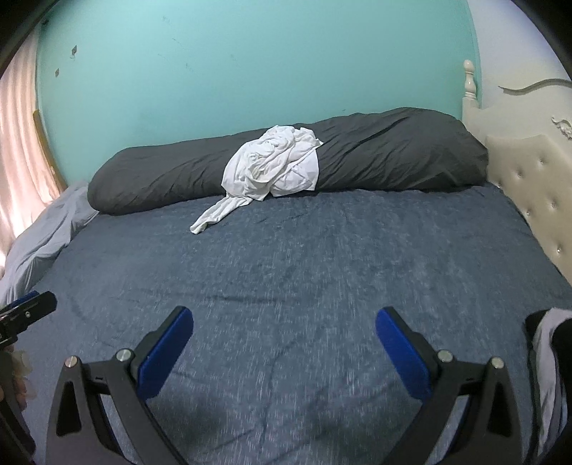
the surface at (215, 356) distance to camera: 33 cm
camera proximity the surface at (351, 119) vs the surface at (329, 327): The surface at (329, 327)
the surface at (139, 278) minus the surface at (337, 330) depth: 14 cm
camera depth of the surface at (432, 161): 57 cm
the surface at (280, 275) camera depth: 46 cm
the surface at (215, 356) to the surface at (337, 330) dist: 21 cm
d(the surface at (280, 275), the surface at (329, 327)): 16 cm
